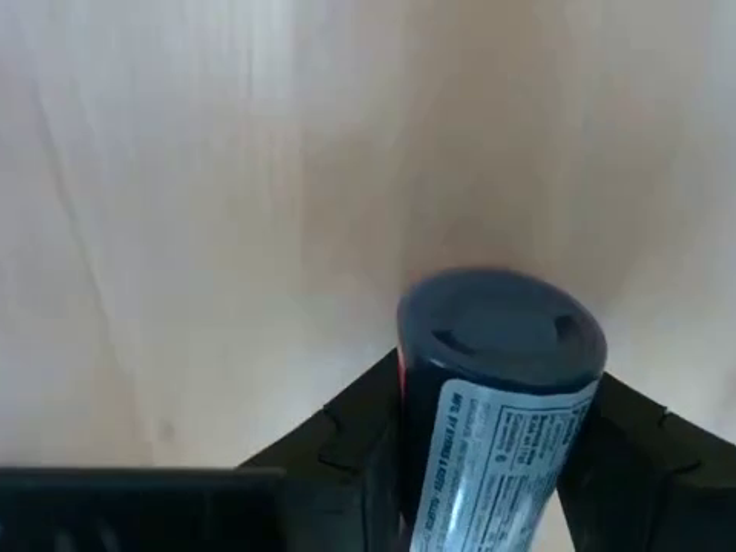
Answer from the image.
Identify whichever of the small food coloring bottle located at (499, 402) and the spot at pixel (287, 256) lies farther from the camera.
The spot at pixel (287, 256)
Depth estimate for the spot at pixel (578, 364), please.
0.071 m
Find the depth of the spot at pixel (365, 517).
0.061 m
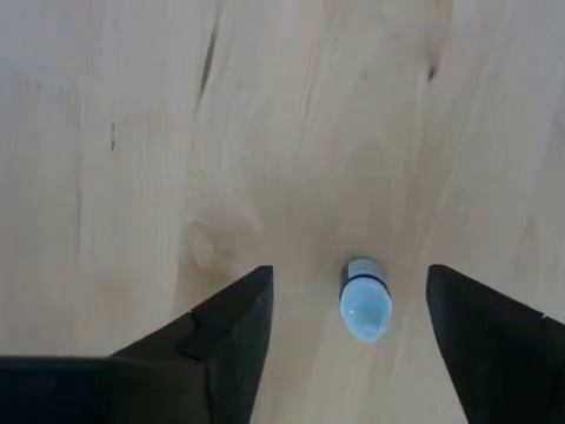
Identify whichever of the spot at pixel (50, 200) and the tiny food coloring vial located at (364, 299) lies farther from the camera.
The spot at pixel (50, 200)
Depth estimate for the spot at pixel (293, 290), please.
0.166 m
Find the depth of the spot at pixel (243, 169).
0.160 m
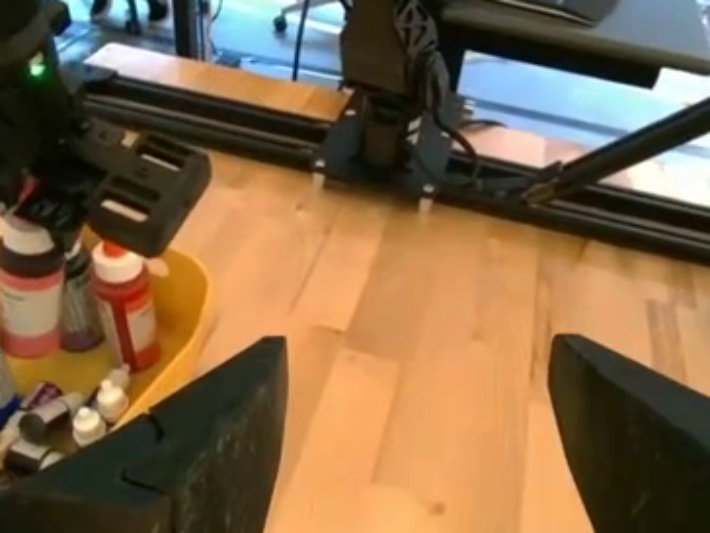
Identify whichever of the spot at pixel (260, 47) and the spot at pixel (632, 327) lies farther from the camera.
The spot at pixel (260, 47)
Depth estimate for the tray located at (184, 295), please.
0.428 m
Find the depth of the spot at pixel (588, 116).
2.464 m
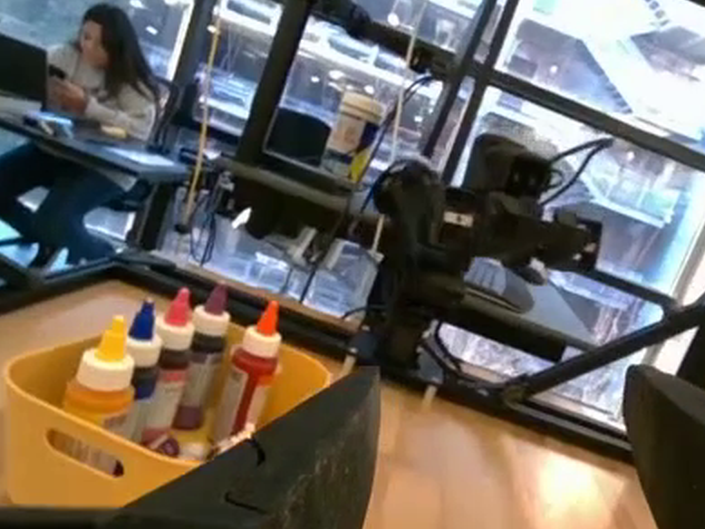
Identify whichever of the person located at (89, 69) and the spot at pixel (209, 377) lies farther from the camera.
The person located at (89, 69)
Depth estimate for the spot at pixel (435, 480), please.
0.525 m
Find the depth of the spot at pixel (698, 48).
3.096 m
